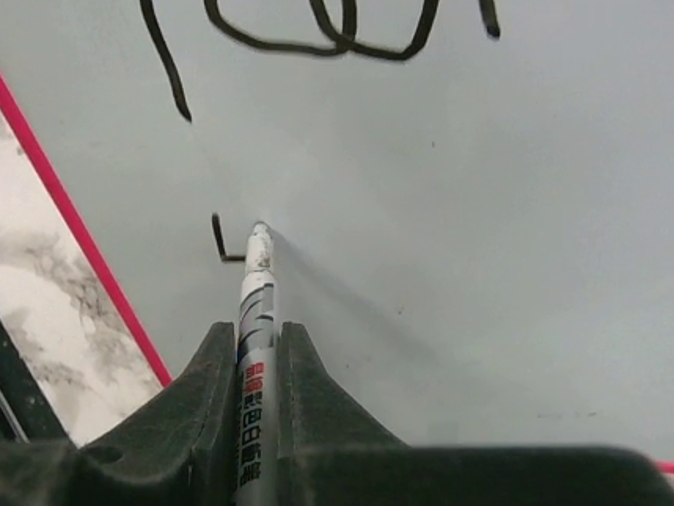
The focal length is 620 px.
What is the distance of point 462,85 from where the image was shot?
15.0 centimetres

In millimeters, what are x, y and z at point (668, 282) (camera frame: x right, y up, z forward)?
(94, -8, 182)

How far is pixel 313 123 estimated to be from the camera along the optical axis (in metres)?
0.161

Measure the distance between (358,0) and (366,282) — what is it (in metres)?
0.086

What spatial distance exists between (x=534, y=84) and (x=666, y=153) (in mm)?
38

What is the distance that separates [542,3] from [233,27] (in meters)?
0.070

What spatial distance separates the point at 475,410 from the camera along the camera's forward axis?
0.231 metres

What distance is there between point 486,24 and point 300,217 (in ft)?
0.239

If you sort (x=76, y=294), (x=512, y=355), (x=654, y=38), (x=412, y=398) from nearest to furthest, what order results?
(x=654, y=38) → (x=512, y=355) → (x=412, y=398) → (x=76, y=294)

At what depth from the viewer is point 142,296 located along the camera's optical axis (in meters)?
0.213

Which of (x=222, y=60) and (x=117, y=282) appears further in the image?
(x=117, y=282)

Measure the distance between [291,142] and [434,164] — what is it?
3.8 cm

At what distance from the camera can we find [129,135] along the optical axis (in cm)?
17.0

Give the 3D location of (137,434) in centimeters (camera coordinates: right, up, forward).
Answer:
(-2.7, -2.4, 8.0)

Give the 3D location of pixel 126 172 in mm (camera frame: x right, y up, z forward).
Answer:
(-62, 24, 178)

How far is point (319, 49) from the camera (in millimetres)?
148

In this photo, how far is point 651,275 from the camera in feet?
0.595

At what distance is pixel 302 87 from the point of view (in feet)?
0.507

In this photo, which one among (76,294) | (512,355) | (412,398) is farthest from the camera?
(76,294)

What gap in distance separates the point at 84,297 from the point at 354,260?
0.730 feet

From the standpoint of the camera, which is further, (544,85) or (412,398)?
(412,398)

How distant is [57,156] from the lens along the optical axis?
0.177 m

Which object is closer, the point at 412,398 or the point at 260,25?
the point at 260,25
